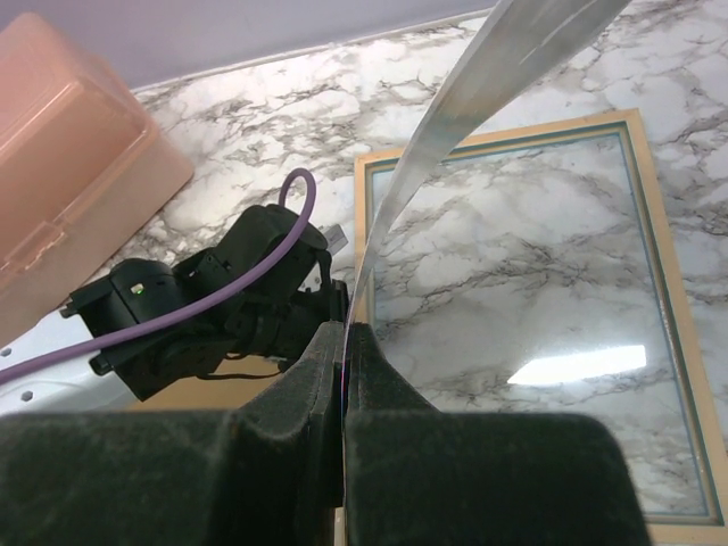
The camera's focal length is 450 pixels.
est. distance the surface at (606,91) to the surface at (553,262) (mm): 231
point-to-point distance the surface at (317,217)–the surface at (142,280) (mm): 322
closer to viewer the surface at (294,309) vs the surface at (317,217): surface at (294,309)
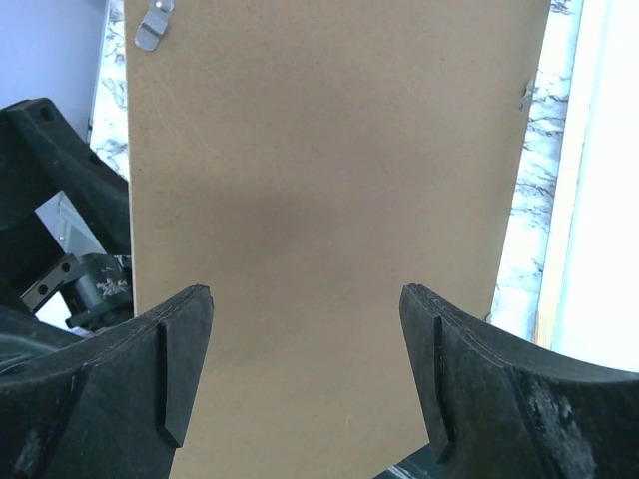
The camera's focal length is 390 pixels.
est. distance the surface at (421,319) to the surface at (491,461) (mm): 52
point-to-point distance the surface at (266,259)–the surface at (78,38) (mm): 623
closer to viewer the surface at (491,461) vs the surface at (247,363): surface at (491,461)
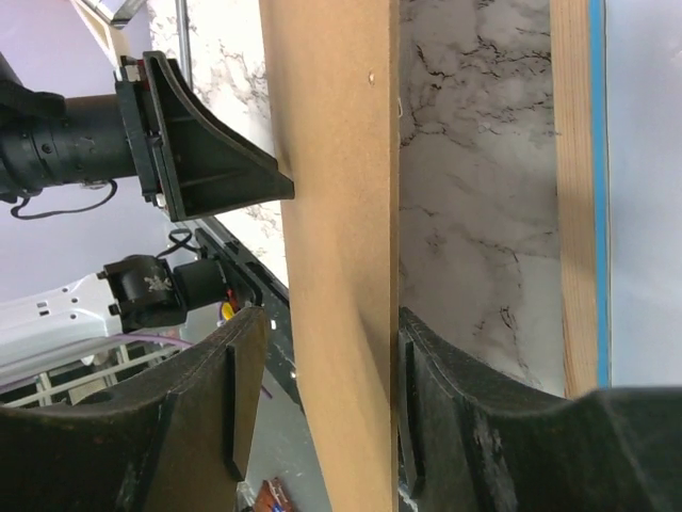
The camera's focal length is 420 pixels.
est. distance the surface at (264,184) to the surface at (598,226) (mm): 205
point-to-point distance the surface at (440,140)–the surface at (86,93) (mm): 619
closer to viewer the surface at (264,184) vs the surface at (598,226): surface at (598,226)
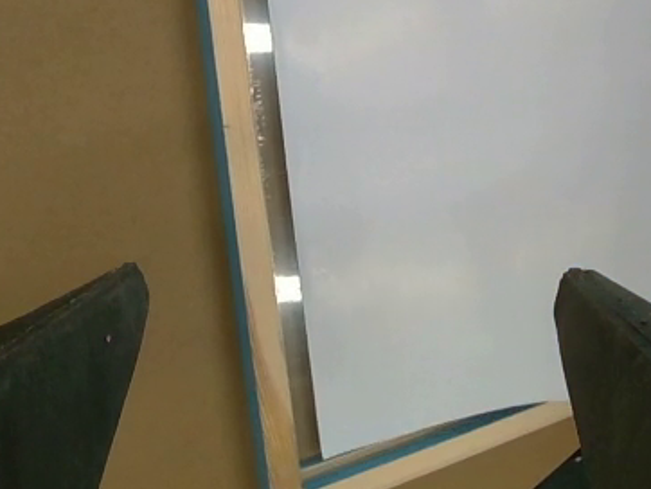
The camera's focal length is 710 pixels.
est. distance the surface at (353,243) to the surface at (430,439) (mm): 117
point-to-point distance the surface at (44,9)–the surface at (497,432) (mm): 310
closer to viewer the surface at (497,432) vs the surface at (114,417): surface at (114,417)
